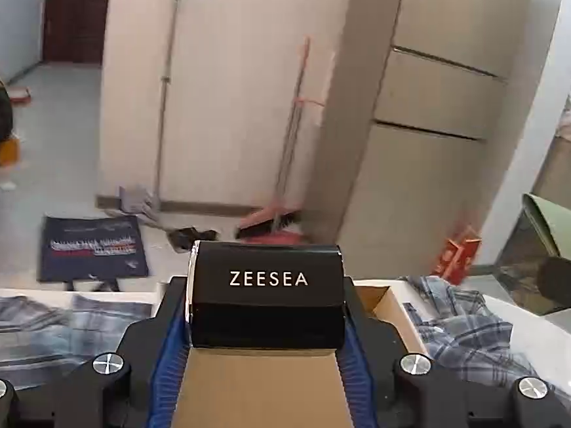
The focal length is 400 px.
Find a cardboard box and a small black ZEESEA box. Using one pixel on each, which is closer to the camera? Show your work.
Cardboard box: at (267, 419), depth ≈ 29.3 cm
Small black ZEESEA box: at (252, 297), depth ≈ 9.9 cm
Depths: 9.9 < 29.3
Closer: small black ZEESEA box
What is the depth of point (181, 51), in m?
1.515
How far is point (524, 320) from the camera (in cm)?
46.2
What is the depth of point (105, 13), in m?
3.619
